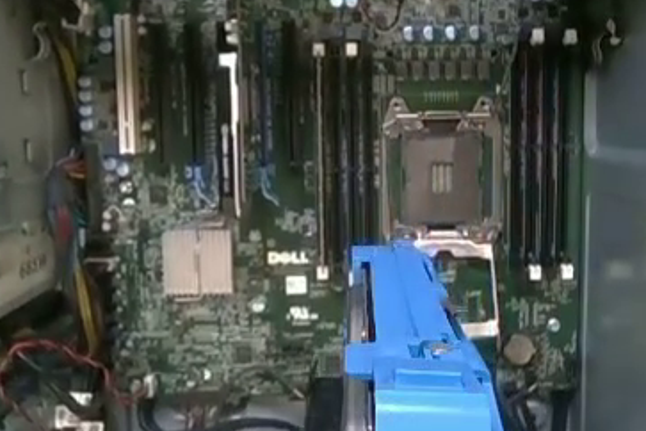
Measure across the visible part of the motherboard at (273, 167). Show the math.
Real span ≈ 31.6 cm
Edge pixels: (89, 180), (581, 148)
Apparent span = sqrt((581 - 89)^2 + (180 - 148)^2) = 493 px
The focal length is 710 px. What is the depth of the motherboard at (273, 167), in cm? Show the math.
Depth = focal length * real span / apparent span = 710 * 31.6 / 493 = 45.5 cm
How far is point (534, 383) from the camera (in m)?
0.475
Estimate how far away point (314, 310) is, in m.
0.464
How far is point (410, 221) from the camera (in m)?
0.456
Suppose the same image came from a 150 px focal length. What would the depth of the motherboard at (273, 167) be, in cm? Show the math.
Depth = focal length * real span / apparent span = 150 * 31.6 / 493 = 9.6 cm
